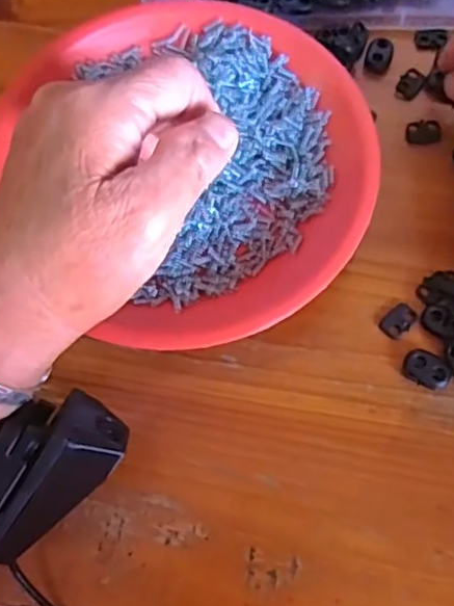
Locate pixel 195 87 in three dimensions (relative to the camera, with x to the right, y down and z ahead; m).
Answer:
(-0.012, -0.080, 0.235)

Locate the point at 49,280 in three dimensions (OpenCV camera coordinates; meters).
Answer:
(-0.058, -0.008, 0.208)

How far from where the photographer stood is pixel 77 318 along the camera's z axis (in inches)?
8.55

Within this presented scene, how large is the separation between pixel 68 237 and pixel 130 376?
0.372 feet

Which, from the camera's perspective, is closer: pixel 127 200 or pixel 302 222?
pixel 127 200

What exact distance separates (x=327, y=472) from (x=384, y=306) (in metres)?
0.086

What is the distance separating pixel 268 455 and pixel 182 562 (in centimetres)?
6.0

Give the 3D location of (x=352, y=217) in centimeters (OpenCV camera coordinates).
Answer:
(6.0, -4.1, 30.2)

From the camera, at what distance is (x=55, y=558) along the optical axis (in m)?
0.286

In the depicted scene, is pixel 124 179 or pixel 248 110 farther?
pixel 248 110

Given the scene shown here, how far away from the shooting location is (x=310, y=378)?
0.302 metres

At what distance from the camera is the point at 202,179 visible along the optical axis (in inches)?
8.55

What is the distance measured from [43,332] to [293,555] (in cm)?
15.0

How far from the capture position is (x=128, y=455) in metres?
0.293

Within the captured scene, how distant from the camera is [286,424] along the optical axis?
0.976ft

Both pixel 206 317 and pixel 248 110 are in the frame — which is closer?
pixel 206 317

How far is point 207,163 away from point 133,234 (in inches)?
1.51

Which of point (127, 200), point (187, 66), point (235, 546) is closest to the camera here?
point (127, 200)

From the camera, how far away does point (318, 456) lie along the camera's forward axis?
29.1 centimetres

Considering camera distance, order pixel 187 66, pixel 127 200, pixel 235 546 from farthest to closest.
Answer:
pixel 235 546 > pixel 187 66 > pixel 127 200

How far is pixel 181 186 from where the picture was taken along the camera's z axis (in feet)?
0.687

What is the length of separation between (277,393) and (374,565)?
0.086 metres

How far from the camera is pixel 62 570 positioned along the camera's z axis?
11.13 inches
